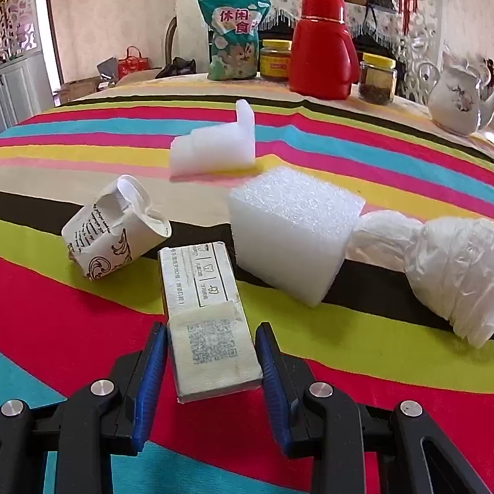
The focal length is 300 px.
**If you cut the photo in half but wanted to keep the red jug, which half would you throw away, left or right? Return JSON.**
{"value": "left"}

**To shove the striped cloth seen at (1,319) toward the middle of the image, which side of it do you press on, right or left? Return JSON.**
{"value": "left"}

